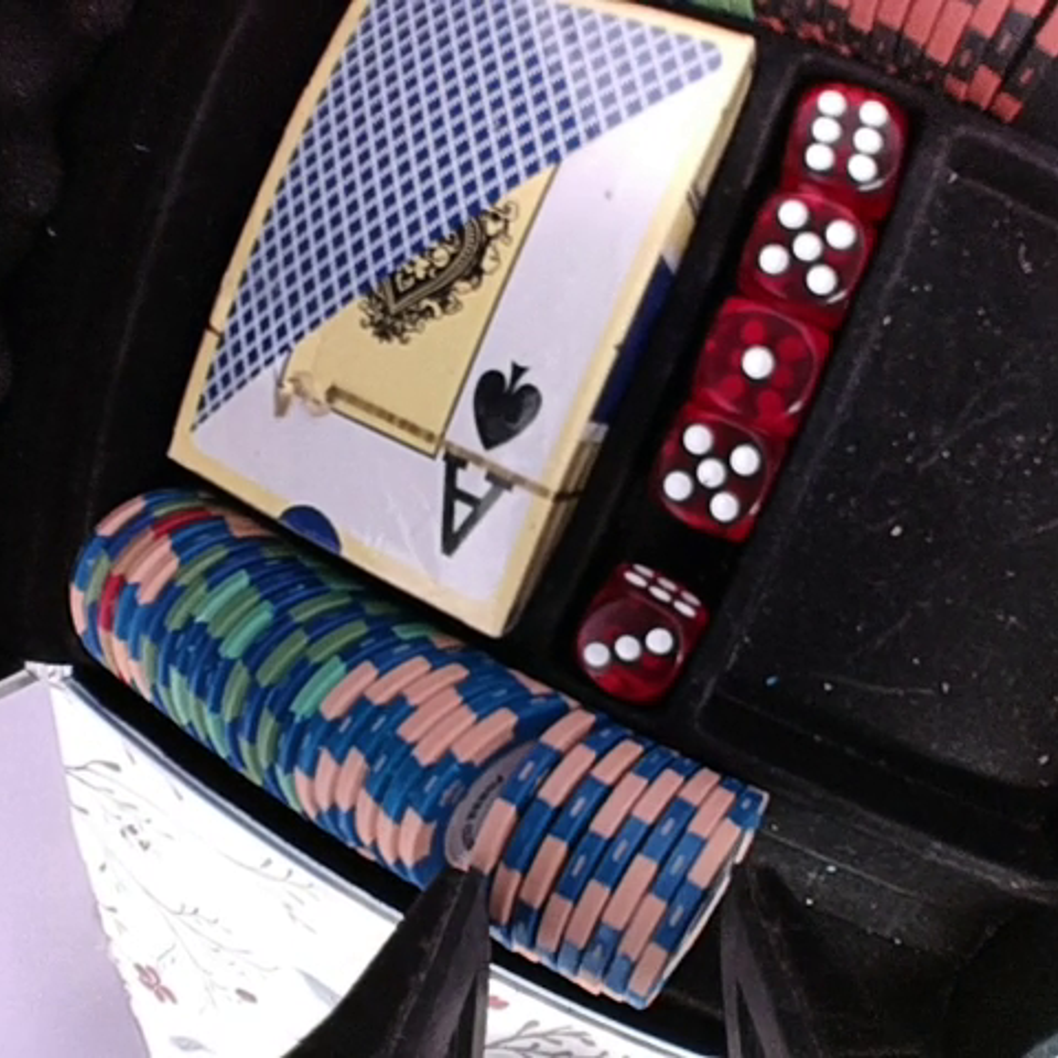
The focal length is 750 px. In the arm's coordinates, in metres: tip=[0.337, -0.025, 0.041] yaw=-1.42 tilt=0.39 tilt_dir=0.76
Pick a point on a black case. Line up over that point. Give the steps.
Black case: pixel (1006, 660)
Going straight down, the gripper lands at: (609, 899)
Gap right in the picture ~ 0.059 m
Gap up in the picture ~ 0.026 m
Picture right, in the arm's axes = (cos(yaw), sin(yaw)) = (cos(-1.42), sin(-1.42)) = (0.150, -0.989)
Picture up, in the arm's axes = (-sin(yaw), cos(yaw)) = (0.989, 0.150)
Move = gap right * picture right + gap up * picture up = 0.059 * (0.150, -0.989) + 0.026 * (0.989, 0.150) = (0.035, -0.054) m
Goal = tip + move = (0.337, -0.025) + (0.035, -0.054) = (0.372, -0.079) m
Distance to move = sqrt(0.035**2 + (-0.054)**2) = 0.064 m
Lined up already (within 0.02 m)? 0.064 >= 0.02, so no
